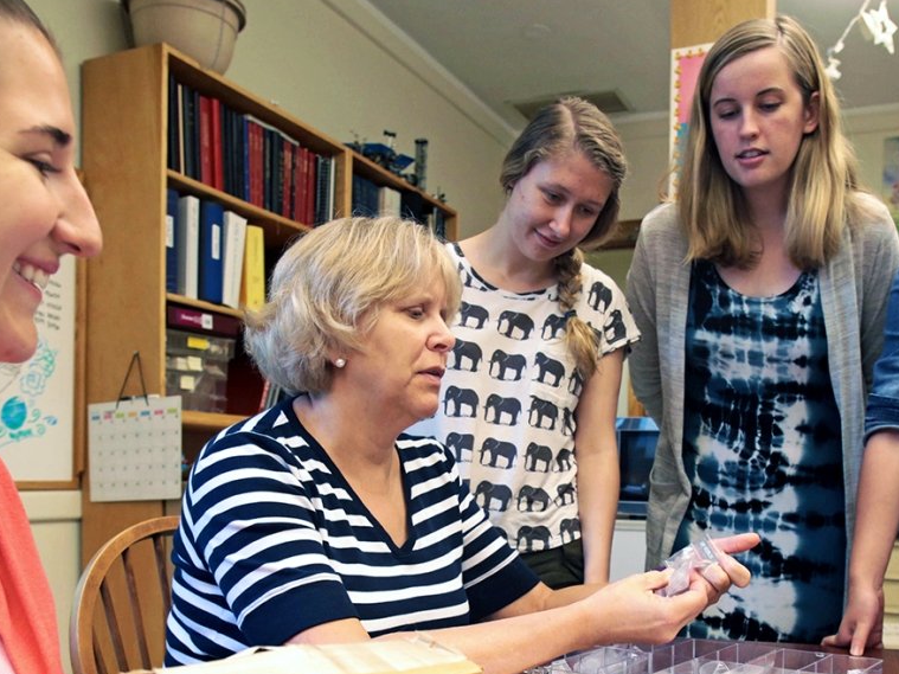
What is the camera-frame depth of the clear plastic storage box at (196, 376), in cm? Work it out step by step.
Opposite edges: (200, 334), (200, 411)
Actual size across the view ≈ 24.0 cm
Size in pixels = 411 - 334 = 77 px
Focal length ≈ 880 px
Distance from the camera = focal length · actual size / size in pixels = 880 · 24.0 / 77 = 274.3 cm
